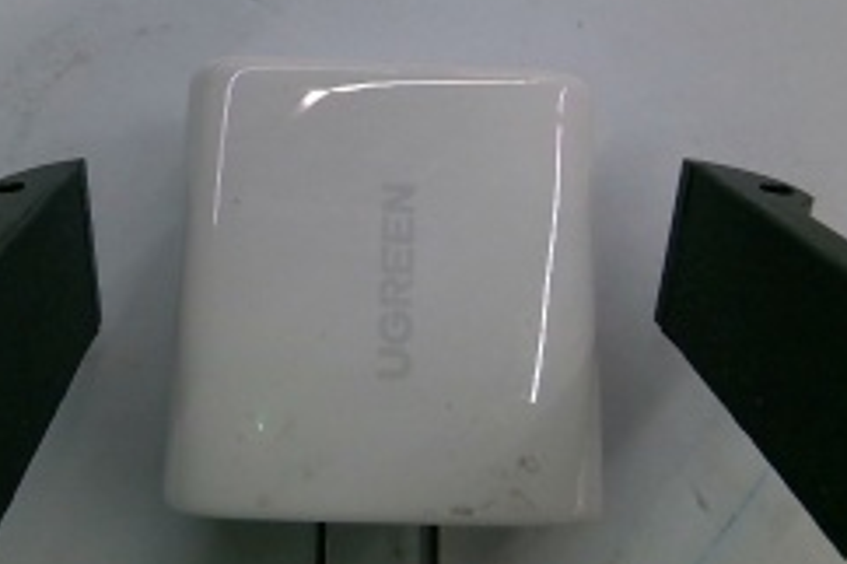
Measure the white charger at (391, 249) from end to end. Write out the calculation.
Actual size ≈ 4.6 cm
Edges: (382, 520), (398, 68)
Size in the image = √((398 − 382)² + (520 − 68)²) = 452 px
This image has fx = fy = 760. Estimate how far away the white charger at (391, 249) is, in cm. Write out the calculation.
Distance from the camera = focal length × actual size ÷ size in the image = 760 × 4.6 ÷ 452 = 7.7 cm
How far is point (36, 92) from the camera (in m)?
0.109
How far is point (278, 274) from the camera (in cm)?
7.8
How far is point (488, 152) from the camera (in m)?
0.081
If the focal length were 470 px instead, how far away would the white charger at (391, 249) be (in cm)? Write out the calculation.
Distance from the camera = focal length × actual size ÷ size in the image = 470 × 4.6 ÷ 452 = 4.8 cm
